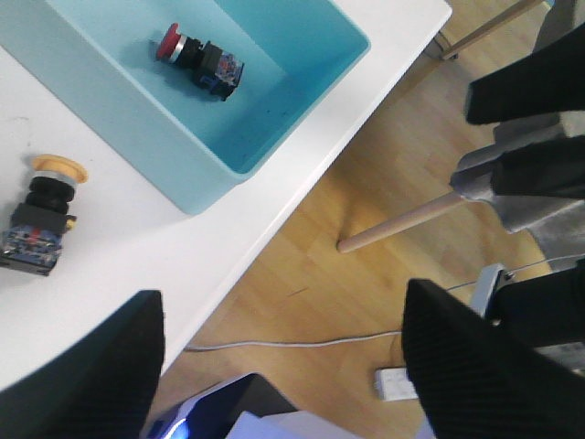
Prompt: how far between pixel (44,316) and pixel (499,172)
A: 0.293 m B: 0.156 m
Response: A

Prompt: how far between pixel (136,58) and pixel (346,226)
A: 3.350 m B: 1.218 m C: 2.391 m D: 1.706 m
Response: B

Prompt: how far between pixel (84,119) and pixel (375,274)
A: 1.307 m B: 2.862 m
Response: A

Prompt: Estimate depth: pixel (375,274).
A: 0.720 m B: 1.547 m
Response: B

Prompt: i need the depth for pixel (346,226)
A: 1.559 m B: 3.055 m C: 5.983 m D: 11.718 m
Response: A

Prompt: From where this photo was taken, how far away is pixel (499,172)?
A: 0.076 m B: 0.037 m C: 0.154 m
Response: C

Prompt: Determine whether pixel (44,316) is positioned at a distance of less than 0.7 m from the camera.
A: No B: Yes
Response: B

